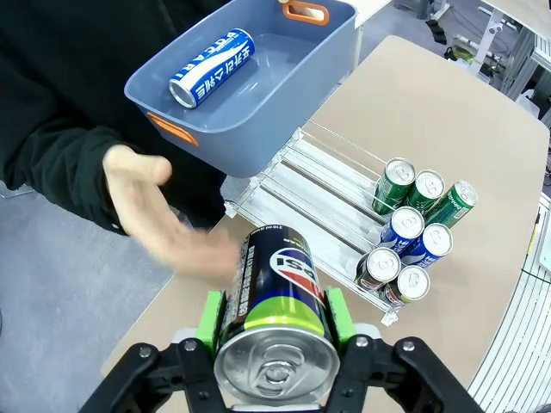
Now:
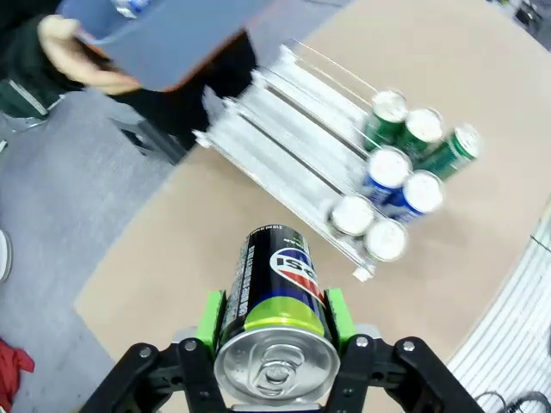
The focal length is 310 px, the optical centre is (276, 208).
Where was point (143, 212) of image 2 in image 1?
[172, 280]
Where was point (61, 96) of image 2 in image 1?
hidden
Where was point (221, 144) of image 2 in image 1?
[246, 211]
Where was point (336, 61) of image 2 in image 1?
[341, 136]
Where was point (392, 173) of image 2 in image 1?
[410, 226]
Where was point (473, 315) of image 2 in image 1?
[485, 341]
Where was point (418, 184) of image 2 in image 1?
[432, 233]
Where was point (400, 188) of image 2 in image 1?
[418, 239]
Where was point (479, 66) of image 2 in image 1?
[461, 128]
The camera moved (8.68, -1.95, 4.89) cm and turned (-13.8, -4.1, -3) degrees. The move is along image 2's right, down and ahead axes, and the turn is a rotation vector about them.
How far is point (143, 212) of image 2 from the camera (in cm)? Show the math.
Match in image 1: (172, 280)
Lens distortion: too large to triangulate
Depth by eye ≈ 54.2 cm
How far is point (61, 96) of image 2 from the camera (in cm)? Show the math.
Match in image 1: hidden, so can't triangulate
Depth by eye ≈ 174.4 cm
